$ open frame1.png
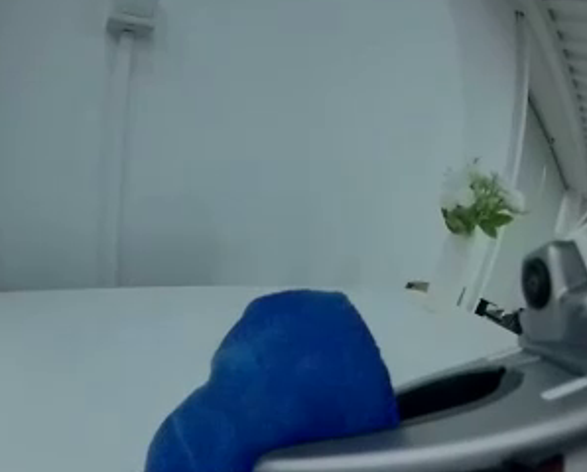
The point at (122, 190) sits 516 mm from the camera.
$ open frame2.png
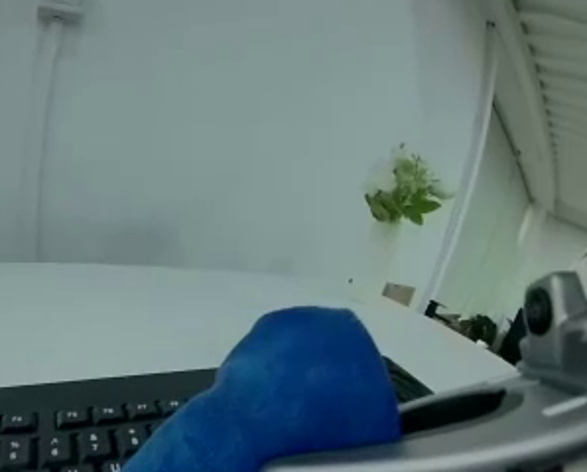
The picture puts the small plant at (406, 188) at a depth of 566 mm.
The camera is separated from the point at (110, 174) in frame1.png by 498 mm.
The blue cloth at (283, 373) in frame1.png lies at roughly 88 mm from the camera.
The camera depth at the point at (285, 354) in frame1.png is 101 mm.
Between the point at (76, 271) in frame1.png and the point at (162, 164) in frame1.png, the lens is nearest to the point at (76, 271) in frame1.png.
